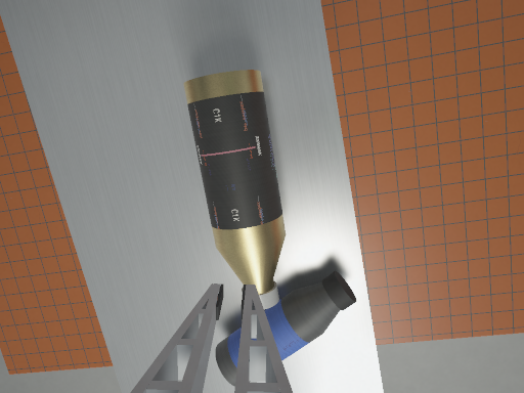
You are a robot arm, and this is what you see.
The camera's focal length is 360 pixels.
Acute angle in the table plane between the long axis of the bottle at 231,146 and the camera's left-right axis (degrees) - 81 degrees
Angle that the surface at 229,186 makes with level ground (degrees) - 6 degrees
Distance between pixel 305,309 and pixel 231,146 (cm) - 14 centimeters
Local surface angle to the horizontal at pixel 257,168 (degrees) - 40 degrees
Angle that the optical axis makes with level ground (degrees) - 76 degrees
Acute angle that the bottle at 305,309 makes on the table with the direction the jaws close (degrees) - 41 degrees
